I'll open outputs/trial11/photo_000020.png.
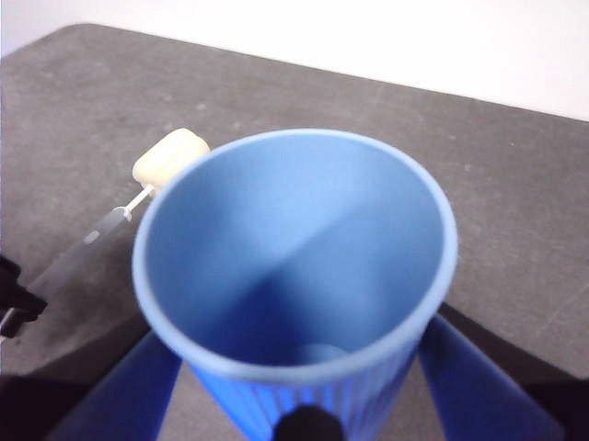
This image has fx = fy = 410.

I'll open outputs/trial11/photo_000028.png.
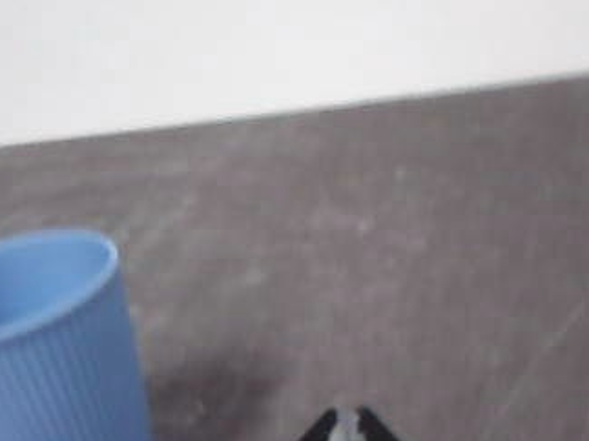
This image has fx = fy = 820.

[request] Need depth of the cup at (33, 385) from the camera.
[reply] 28.0 cm
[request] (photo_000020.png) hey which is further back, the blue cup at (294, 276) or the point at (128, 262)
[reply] the point at (128, 262)
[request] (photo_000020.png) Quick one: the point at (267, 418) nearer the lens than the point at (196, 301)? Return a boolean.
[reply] true
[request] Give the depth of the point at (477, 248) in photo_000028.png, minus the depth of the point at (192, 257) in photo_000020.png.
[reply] 36.0 cm
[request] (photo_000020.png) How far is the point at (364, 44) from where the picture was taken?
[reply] 70.7 cm
